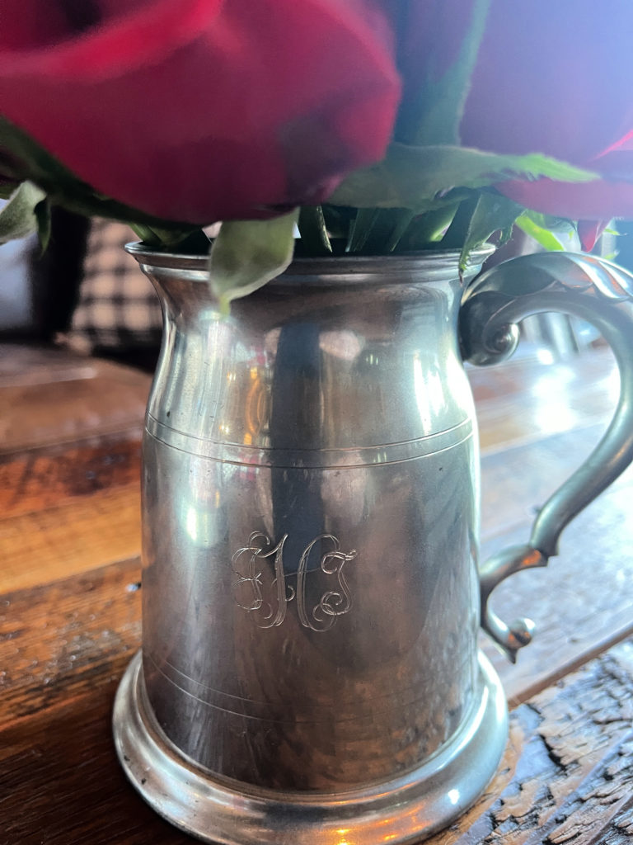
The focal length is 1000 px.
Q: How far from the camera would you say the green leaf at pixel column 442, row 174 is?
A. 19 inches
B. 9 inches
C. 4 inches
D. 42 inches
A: B
